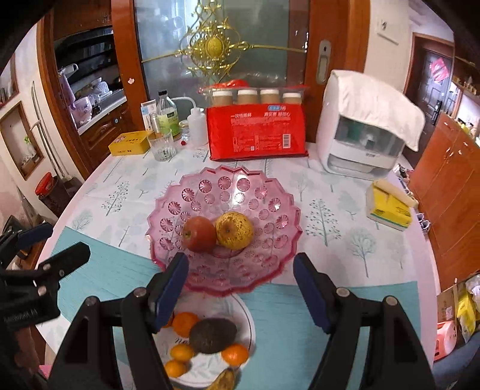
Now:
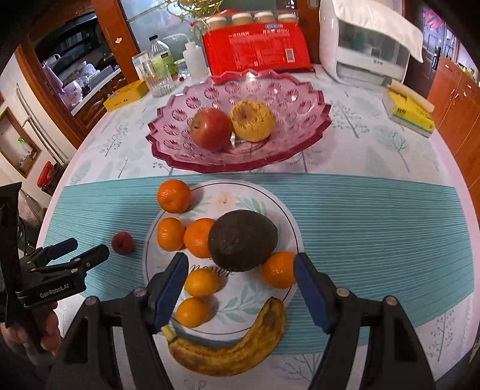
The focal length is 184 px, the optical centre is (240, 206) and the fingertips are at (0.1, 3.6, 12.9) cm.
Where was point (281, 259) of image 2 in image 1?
[236, 349]
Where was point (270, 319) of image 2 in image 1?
[223, 382]
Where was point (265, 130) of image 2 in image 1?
[243, 244]
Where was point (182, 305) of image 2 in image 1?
[168, 363]
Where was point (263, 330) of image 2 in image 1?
[219, 386]
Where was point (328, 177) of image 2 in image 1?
[285, 287]
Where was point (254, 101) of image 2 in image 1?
[238, 214]
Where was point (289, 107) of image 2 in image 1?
[269, 216]
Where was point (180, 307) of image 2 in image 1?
[167, 364]
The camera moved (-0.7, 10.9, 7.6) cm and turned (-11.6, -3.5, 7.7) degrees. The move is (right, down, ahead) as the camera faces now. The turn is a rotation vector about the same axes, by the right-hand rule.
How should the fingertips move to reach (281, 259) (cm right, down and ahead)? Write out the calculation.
Match in image 1: (236, 349)
Lens distortion: too large to triangulate
Estimated depth ≈ 15.9 cm
Right of the camera ≈ 3.7 cm
Down from the camera ≈ 4.8 cm
Offset = (right, down, depth) - fingertips = (3.7, 4.8, 15.9) - (0.1, 3.6, 12.9) = (3.6, 1.2, 3.0) cm
Between the fingers? no
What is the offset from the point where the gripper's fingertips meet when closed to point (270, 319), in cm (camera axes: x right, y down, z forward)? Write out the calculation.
Match in image 1: (223, 382)
Lens distortion: too large to triangulate
Estimated depth ≈ 14.4 cm
Right of the camera ≈ 2.7 cm
Down from the camera ≈ 10.4 cm
Offset = (right, down, depth) - fingertips = (2.7, 10.4, 14.4) - (0.1, 3.6, 12.9) = (2.6, 6.8, 1.5) cm
Between the fingers? no
